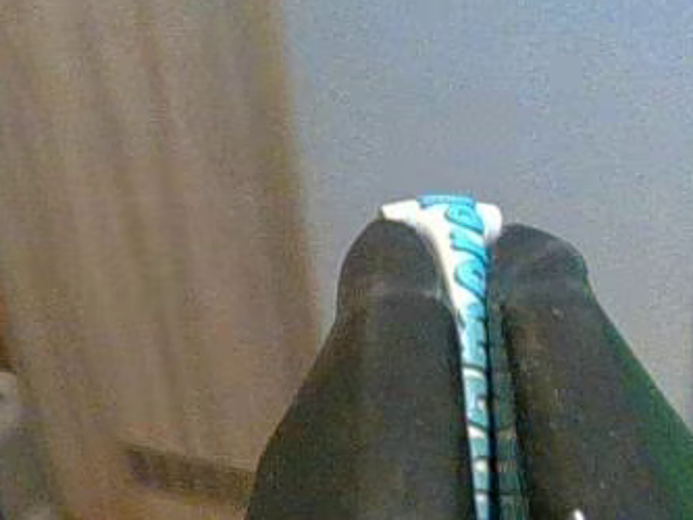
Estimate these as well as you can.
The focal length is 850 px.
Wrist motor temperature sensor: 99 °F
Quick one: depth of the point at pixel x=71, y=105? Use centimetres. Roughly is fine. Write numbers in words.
seventy-eight centimetres
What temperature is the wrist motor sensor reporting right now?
99 °F
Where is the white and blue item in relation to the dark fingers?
The white and blue item is between the two dark gripper fingers.
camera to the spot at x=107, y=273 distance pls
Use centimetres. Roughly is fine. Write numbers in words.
eighty-five centimetres
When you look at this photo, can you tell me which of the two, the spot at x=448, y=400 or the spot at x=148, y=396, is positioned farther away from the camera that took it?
the spot at x=148, y=396
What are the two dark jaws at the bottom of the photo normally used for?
Gripping and holding objects
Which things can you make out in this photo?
Two dark gripper fingers, a white item with raised blue markings, a brown wood-like surface and a plain grey-blue surface.
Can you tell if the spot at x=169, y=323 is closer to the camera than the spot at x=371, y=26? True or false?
false
